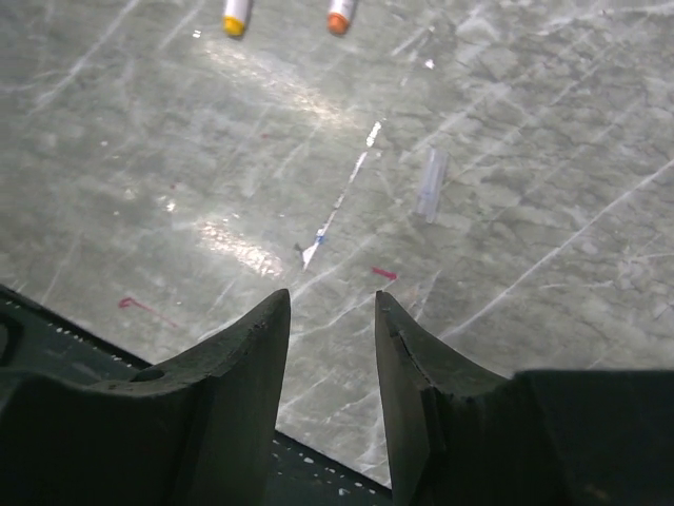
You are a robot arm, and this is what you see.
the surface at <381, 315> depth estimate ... 12 cm.
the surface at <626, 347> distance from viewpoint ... 26 cm.
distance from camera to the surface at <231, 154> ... 26 cm.
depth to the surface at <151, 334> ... 28 cm.
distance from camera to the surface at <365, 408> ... 28 cm.
